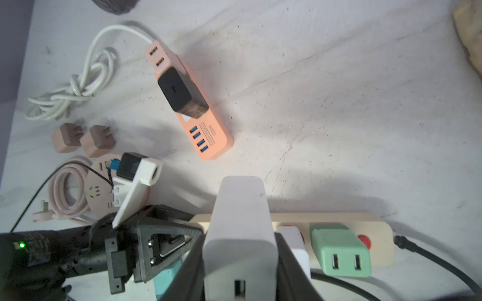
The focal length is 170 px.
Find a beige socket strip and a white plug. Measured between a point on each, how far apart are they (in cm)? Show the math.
Beige socket strip: pixel (338, 217), depth ≈ 20.5 cm
White plug: pixel (240, 203), depth ≈ 9.3 cm
Difference in the image plane ≈ 13.1 cm
Depth difference = 20.5 - 9.3 = 11.2 cm
Straight-line distance = √(difference in the image plane² + depth difference²) = √(13.1² + 11.2²) = 17.2 cm
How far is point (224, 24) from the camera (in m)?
0.28
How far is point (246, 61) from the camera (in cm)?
26.3
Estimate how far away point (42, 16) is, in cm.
39.2
